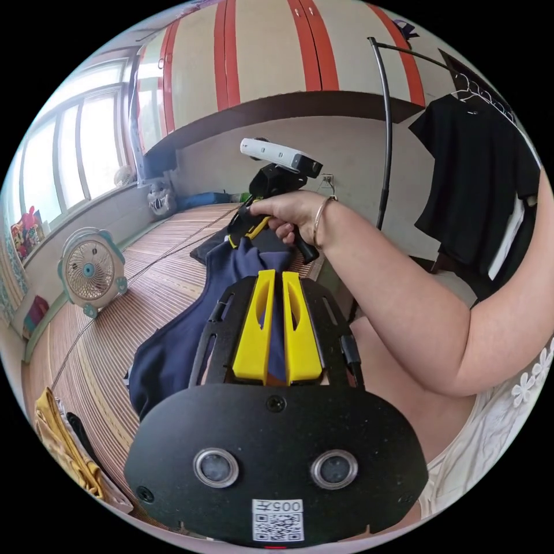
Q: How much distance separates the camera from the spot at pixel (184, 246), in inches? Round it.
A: 28 inches.
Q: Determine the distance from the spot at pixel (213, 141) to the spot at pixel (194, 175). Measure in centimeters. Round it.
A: 42 centimeters.
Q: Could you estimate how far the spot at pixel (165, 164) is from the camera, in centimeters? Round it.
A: 113 centimeters.
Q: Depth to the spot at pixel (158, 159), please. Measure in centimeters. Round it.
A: 101 centimeters.
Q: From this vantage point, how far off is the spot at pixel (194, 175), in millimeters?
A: 1332 millimeters.
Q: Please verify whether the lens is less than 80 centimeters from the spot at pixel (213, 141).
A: No.
